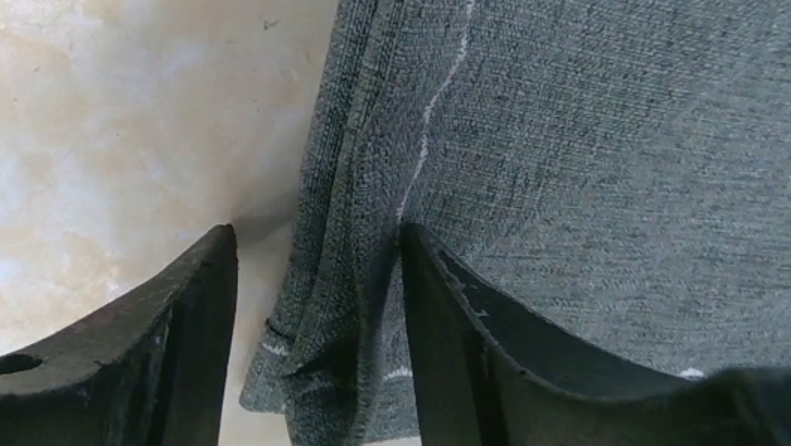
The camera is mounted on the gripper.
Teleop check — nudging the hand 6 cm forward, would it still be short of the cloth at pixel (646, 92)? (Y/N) N
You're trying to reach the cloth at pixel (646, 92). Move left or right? right
